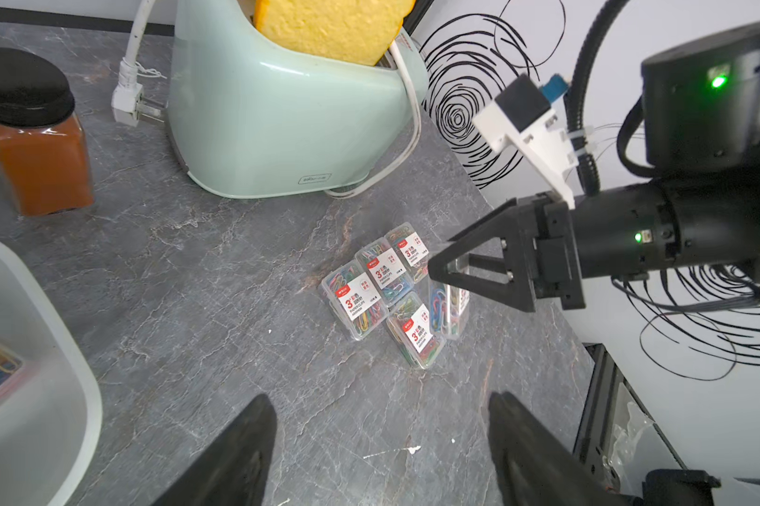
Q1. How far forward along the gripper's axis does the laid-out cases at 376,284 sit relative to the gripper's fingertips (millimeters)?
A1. Approximately 227 mm

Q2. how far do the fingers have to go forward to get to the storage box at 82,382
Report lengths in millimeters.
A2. Approximately 50 mm

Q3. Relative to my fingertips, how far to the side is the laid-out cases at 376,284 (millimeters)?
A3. Left by 5 mm

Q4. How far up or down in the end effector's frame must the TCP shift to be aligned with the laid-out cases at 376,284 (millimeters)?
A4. Down by 123 mm

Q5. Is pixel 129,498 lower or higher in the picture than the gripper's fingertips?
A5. Lower

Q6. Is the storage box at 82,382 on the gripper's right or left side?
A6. Left

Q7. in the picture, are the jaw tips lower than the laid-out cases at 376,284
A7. Yes

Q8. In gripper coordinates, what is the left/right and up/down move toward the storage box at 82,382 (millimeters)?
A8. Left by 157 mm and down by 52 mm

